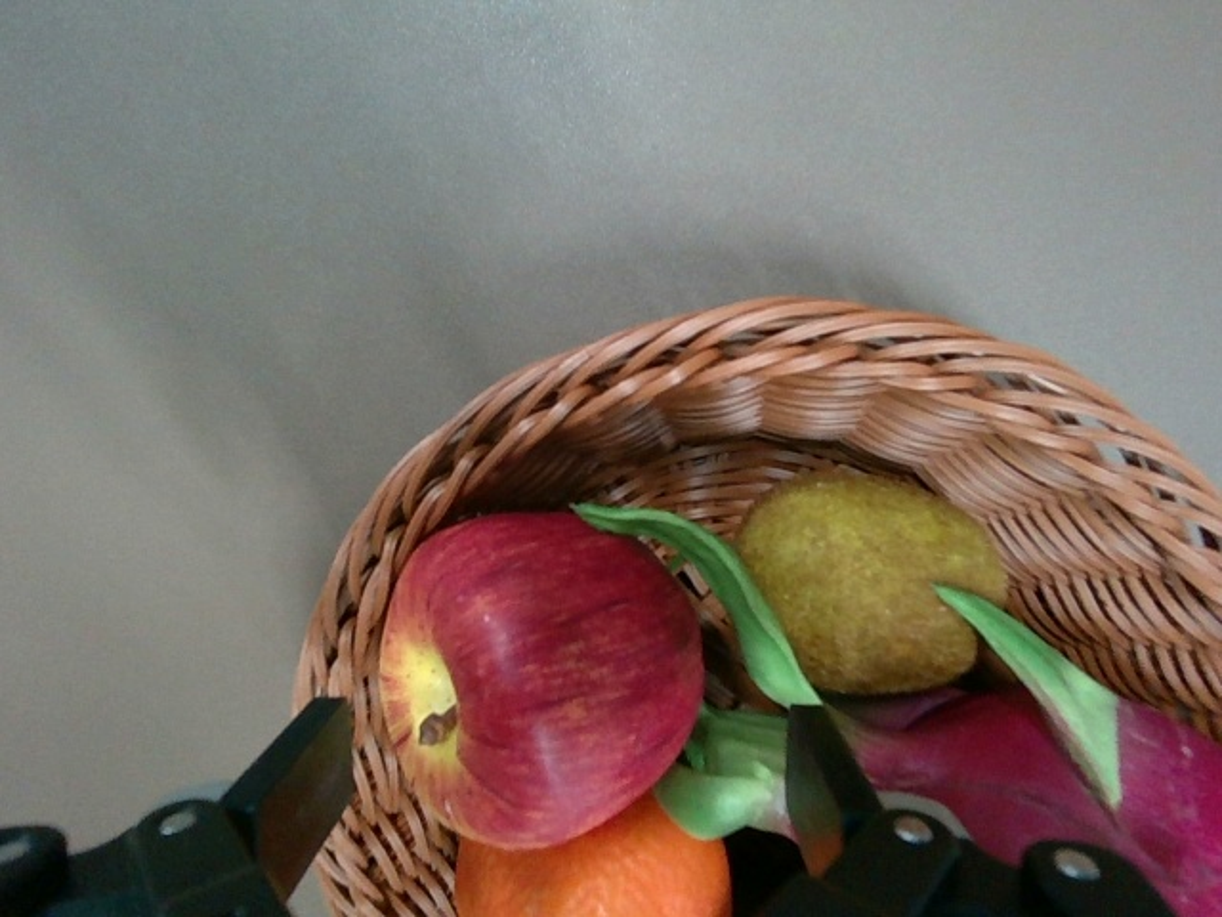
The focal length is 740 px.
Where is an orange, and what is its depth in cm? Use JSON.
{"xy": [594, 862], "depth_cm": 16.9}
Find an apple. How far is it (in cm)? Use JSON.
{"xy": [543, 679], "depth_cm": 13.8}
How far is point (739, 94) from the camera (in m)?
0.208
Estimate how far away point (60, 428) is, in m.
0.240
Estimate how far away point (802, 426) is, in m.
0.185
